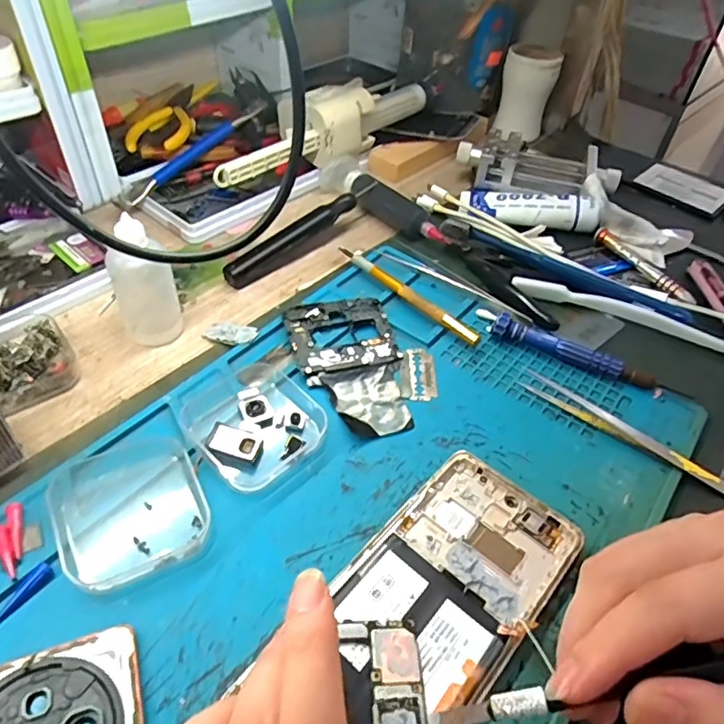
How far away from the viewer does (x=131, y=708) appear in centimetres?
20.9

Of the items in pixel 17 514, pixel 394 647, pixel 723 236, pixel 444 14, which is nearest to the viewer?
pixel 394 647

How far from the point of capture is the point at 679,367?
0.367 meters

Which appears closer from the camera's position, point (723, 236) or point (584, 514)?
point (584, 514)

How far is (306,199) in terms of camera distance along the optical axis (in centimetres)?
47.9

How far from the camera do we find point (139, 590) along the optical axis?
9.45 inches

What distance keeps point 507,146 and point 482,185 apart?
0.126ft

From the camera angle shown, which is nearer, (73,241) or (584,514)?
(584,514)

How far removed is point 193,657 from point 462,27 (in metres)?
0.565

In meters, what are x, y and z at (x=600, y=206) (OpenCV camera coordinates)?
(0.190, -0.124, 0.444)

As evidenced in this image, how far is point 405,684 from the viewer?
0.213 metres

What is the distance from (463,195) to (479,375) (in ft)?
0.691

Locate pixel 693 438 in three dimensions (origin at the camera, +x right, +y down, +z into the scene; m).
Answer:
(0.189, 0.044, 0.317)

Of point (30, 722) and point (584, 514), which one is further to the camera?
point (584, 514)

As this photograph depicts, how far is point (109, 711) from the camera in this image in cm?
20.8

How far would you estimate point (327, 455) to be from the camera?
0.296 m

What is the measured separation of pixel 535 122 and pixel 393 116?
15.9cm

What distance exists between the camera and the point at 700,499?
293 mm

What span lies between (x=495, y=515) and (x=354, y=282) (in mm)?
193

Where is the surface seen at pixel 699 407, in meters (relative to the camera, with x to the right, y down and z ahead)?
(0.201, 0.027, 0.332)

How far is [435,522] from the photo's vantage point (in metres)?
0.270

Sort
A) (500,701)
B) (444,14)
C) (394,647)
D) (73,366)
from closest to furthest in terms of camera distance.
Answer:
1. (500,701)
2. (394,647)
3. (73,366)
4. (444,14)

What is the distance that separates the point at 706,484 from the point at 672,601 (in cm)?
13.7
